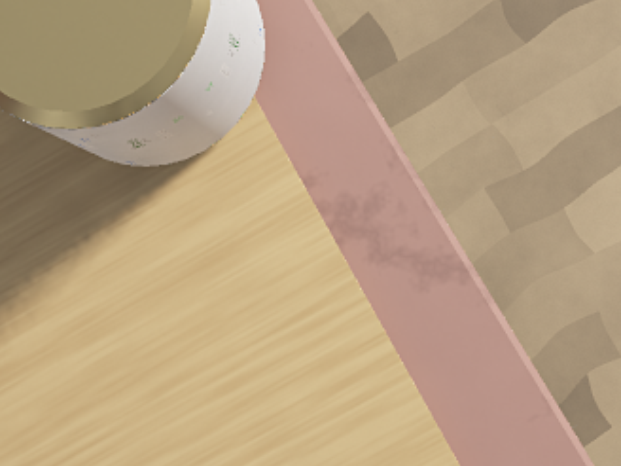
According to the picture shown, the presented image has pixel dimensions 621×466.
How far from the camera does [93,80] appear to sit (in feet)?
1.735

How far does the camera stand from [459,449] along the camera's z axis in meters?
0.624

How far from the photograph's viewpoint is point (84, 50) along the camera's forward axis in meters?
0.530

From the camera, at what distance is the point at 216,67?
0.563 metres

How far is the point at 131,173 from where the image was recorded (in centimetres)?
63.9

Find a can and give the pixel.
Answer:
[99,10]

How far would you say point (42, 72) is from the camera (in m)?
0.531

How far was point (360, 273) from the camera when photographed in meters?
0.631

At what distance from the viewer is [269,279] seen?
631 mm
